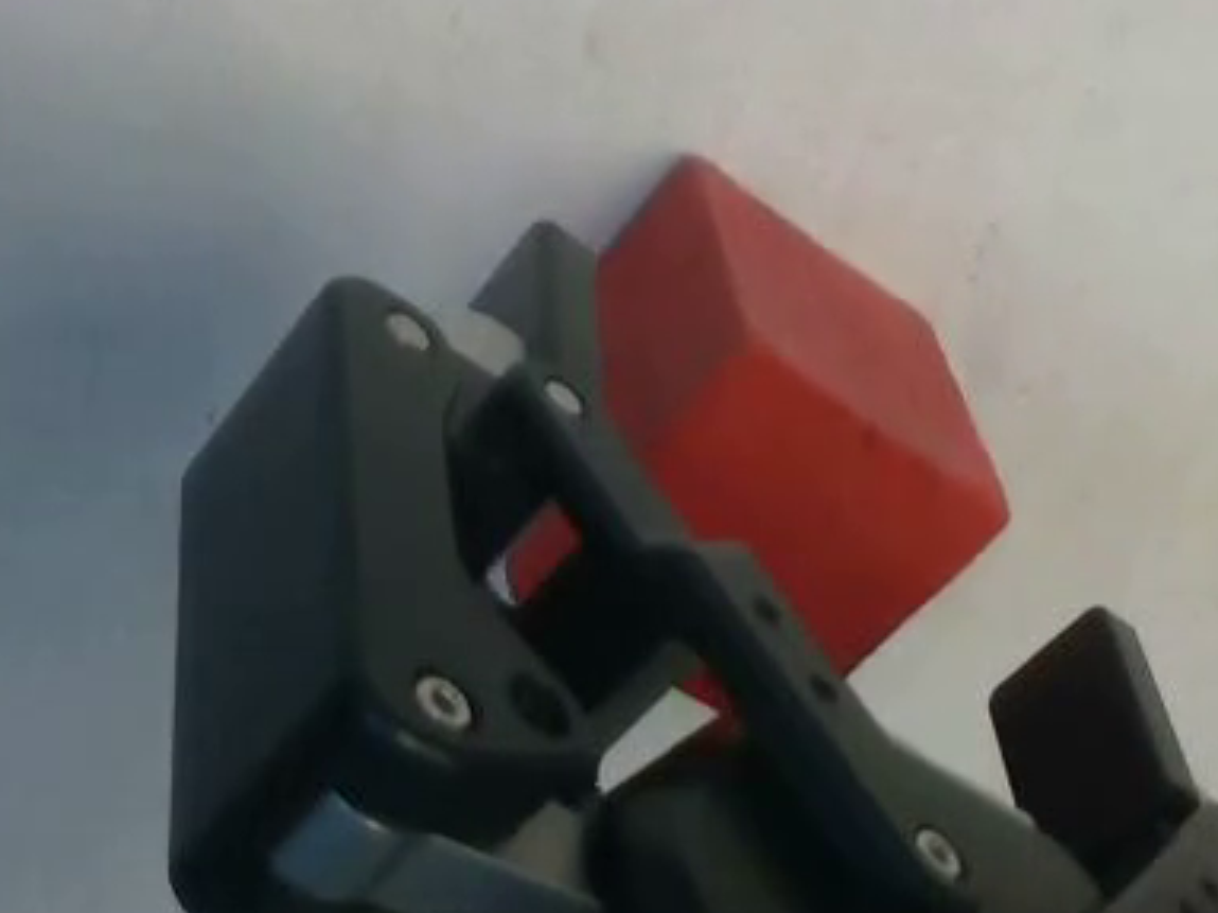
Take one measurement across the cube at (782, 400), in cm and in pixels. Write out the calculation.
True size ≈ 6.9 cm
Edges: (615, 240), (962, 572)
Size in the image = √((962 - 615)² + (572 - 240)²) = 480 px
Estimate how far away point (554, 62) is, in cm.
26.2
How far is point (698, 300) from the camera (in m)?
0.24
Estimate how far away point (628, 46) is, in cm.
26.2
